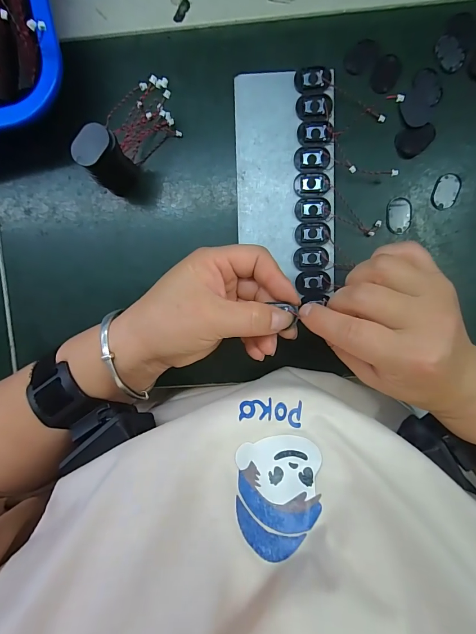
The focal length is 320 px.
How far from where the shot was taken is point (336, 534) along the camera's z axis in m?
0.182

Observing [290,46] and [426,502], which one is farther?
[290,46]

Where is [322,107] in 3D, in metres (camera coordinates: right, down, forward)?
(0.067, -0.167, 0.254)

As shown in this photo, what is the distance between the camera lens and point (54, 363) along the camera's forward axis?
21.7cm

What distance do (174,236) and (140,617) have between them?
0.240 m

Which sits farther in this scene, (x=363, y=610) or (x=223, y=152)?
(x=223, y=152)

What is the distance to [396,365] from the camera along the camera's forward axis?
17.3 centimetres

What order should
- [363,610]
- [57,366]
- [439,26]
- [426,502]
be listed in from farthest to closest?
[439,26]
[57,366]
[426,502]
[363,610]

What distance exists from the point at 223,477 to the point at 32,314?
0.230 m

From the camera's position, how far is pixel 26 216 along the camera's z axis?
11.06 inches

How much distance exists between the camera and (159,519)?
15.7 cm

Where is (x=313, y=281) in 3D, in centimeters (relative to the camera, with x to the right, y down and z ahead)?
(6.3, -2.9, 26.8)

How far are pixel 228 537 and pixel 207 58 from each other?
0.333 meters

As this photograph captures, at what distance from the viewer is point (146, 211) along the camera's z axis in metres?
0.278

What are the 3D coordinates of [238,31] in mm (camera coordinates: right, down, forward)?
(0, -224, 252)

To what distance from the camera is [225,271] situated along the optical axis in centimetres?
20.8

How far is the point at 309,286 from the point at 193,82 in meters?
0.192

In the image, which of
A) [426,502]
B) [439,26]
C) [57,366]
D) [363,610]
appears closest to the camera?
[363,610]

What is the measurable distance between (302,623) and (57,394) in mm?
180

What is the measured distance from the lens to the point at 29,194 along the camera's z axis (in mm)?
280

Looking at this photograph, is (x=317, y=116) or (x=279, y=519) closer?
(x=279, y=519)

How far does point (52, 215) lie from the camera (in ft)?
0.926

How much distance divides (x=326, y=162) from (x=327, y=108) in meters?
0.042
